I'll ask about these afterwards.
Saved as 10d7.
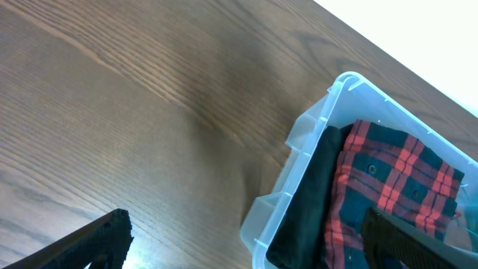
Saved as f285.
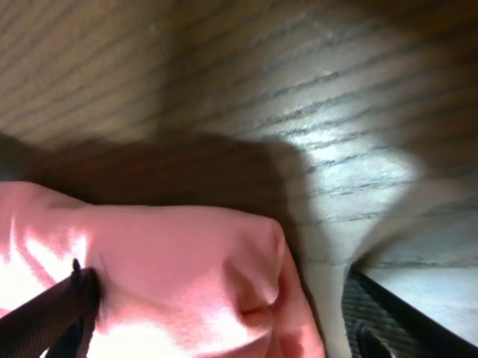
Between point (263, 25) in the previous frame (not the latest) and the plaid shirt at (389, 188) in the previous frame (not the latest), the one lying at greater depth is point (263, 25) in the previous frame (not the latest).
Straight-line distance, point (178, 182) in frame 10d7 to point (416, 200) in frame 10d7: 33.4 centimetres.
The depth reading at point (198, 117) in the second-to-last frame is 38.9 centimetres.
